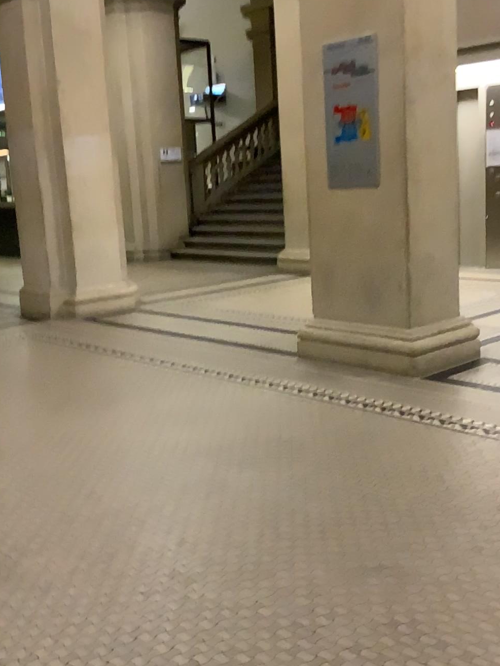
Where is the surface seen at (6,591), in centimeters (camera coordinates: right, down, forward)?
(-75, 80, 259)

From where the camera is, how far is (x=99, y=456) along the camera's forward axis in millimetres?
3759

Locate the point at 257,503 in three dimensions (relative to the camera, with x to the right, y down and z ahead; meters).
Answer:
(0.03, 0.65, 3.16)

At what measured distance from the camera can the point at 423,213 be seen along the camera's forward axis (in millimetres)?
4835

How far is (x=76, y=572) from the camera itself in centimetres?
269

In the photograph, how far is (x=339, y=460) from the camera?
3565 millimetres

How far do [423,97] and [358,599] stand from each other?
3.29 m

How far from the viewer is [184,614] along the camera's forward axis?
239cm

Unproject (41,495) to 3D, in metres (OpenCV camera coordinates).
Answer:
(-0.83, 0.65, 3.35)

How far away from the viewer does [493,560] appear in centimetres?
261

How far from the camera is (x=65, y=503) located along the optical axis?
3.26m

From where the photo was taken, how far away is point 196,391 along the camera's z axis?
474 centimetres

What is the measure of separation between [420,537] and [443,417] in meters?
1.36

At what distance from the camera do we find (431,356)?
4915 mm
